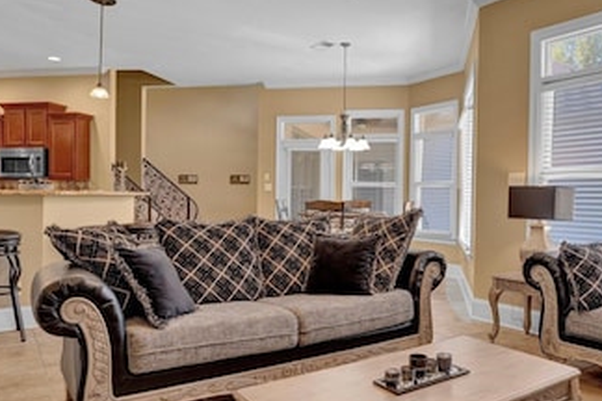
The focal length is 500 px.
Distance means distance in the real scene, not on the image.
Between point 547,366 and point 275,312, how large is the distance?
4.67 feet

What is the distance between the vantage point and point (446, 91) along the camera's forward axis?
7.14 meters

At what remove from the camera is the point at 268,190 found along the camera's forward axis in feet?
27.8

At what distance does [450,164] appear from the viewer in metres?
7.16

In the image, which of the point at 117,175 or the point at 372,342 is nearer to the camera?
the point at 372,342

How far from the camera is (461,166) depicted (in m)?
6.62

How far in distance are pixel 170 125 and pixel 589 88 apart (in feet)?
22.8

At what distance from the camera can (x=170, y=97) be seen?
9.08 meters

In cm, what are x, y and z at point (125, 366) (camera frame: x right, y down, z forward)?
(-79, 77, 243)

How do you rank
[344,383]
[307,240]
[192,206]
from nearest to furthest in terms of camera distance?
[344,383] → [307,240] → [192,206]

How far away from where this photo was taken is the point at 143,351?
8.00ft

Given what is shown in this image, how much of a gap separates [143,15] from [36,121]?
10.7ft

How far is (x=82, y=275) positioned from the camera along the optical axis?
8.06ft

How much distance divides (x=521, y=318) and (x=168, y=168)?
6.60 metres

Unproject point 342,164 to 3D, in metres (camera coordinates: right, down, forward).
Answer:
(0.74, -0.60, 8.27)

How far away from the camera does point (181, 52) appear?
6933 mm

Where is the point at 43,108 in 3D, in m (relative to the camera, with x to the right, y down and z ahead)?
(-3.68, -1.34, 7.87)

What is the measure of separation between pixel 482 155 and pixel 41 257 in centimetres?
412

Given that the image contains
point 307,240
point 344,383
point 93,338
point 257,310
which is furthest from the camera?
point 307,240

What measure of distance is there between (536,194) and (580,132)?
2.66 feet

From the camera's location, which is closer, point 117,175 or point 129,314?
point 129,314

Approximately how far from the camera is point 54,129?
7.89 m

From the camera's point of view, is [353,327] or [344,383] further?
[353,327]
